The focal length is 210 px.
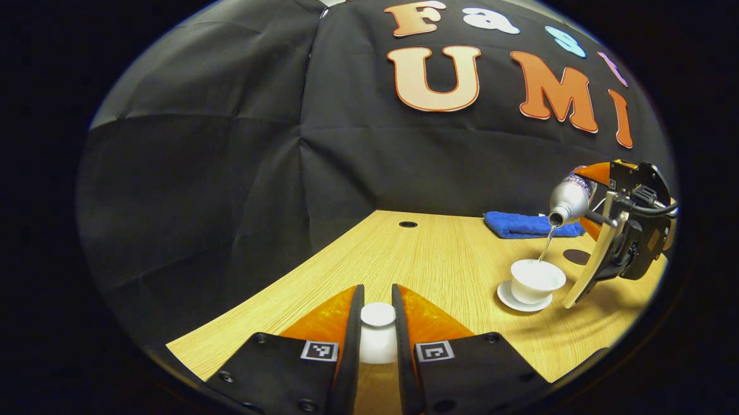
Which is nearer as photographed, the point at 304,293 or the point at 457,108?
the point at 304,293

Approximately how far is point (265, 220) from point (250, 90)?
45.5 cm

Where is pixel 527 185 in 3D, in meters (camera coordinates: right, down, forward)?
(0.530, -0.081, 0.520)

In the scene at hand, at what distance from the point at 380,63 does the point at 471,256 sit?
745 millimetres

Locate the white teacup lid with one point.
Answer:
[378,329]

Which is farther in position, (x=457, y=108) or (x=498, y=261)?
(x=457, y=108)

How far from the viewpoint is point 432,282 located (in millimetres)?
285

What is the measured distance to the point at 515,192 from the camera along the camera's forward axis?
547 mm

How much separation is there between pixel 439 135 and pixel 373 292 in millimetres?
561

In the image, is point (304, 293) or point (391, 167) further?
point (391, 167)

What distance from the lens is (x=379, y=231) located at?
21.13 inches

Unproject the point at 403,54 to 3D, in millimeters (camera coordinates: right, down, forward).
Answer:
(115, -619, 510)

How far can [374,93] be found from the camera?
0.591 meters

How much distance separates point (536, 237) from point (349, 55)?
937 mm

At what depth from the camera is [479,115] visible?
51.0 cm

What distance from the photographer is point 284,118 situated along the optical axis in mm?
568

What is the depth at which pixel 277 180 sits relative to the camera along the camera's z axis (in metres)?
0.592

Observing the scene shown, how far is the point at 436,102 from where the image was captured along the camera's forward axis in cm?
55.0
